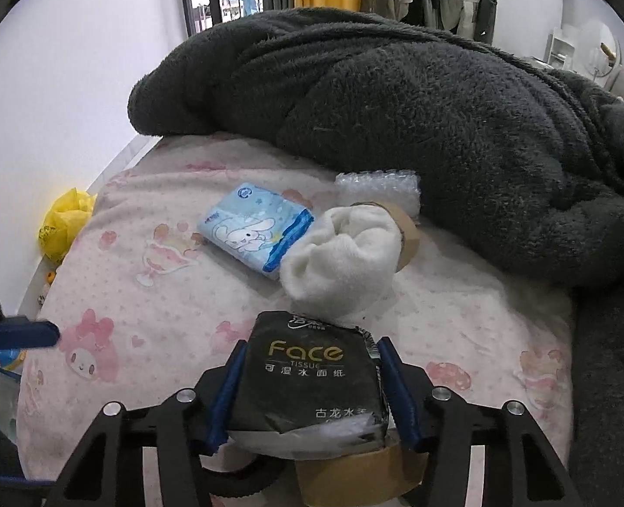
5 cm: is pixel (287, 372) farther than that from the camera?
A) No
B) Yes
B) Yes
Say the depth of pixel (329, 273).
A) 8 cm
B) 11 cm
B) 11 cm
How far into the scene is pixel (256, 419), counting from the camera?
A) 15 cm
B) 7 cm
B) 7 cm
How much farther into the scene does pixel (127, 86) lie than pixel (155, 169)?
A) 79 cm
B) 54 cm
A) 79 cm
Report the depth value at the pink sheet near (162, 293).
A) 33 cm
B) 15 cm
B) 15 cm
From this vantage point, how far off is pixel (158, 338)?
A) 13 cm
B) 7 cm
A) 13 cm
